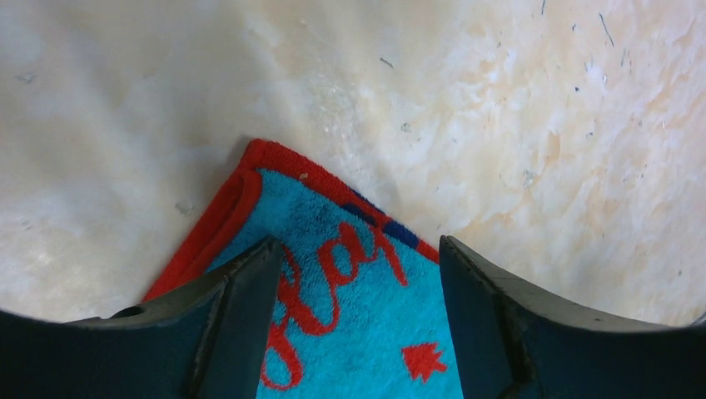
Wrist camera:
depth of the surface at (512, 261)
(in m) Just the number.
0.230
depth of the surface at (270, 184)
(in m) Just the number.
0.145
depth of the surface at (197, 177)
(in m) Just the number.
0.139
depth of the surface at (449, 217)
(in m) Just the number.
0.198
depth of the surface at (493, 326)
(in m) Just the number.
0.090
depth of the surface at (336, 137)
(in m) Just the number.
0.159
